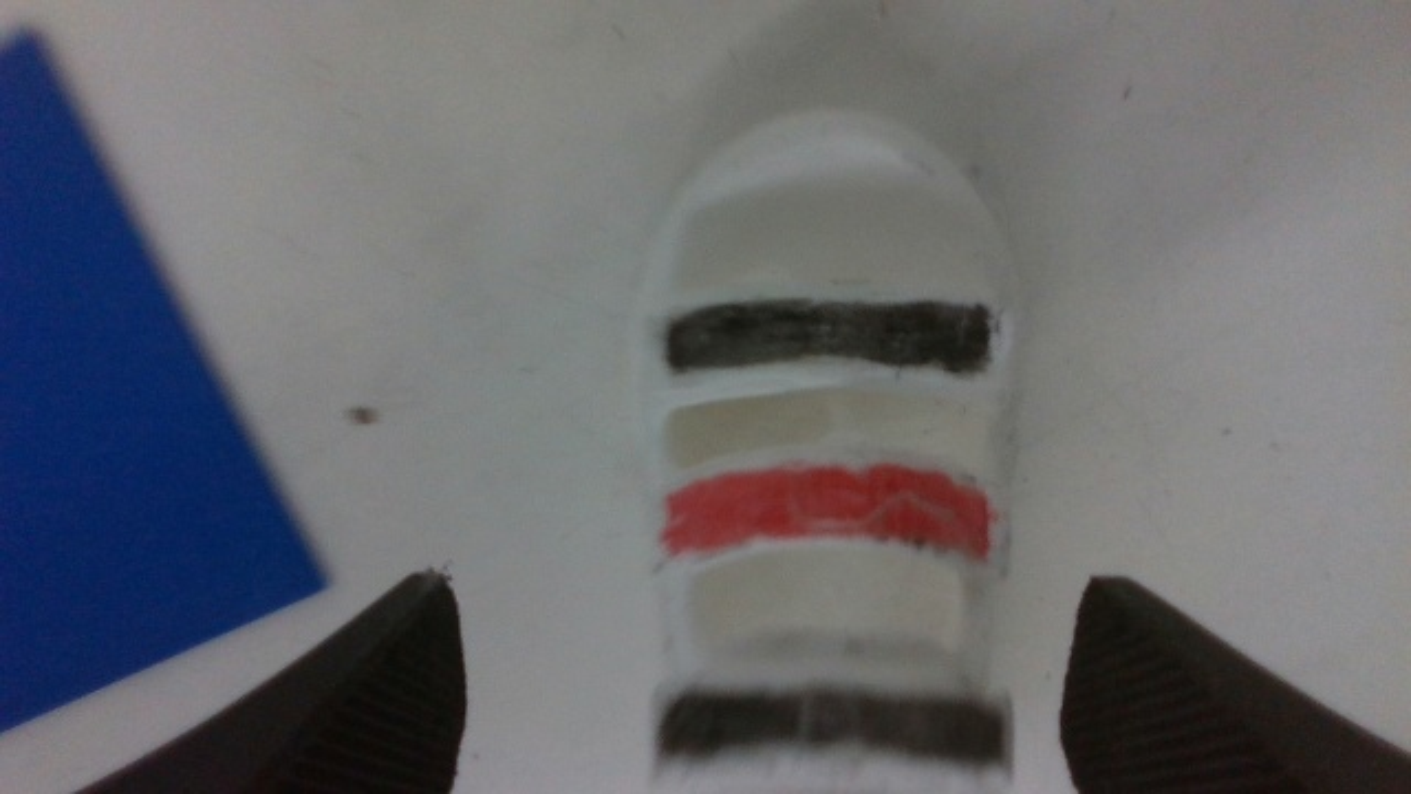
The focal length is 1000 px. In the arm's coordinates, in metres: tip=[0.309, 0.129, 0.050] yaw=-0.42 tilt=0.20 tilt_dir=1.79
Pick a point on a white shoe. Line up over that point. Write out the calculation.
White shoe: at (827, 422)
Where the gripper would land: (769, 609)
Offset right in the picture ≈ 0.007 m
Offset up in the picture ≈ 0.024 m
Picture right, in the arm's axes = (cos(yaw), sin(yaw)) = (cos(-0.42), sin(-0.42)) = (0.913, -0.408)
Picture up, in the arm's axes = (-sin(yaw), cos(yaw)) = (0.408, 0.913)
Move = offset right · picture right + offset up · picture up = 0.007 · (0.913, -0.408) + 0.024 · (0.408, 0.913) = (0.016, 0.019) m
Goal = tip + move = (0.309, 0.129) + (0.016, 0.019) = (0.325, 0.148) m
Length of the move = √(0.016² + 0.019²) = 0.025 m
Lined up already (within 0.02 m)? 0.025 ≥ 0.02, so no
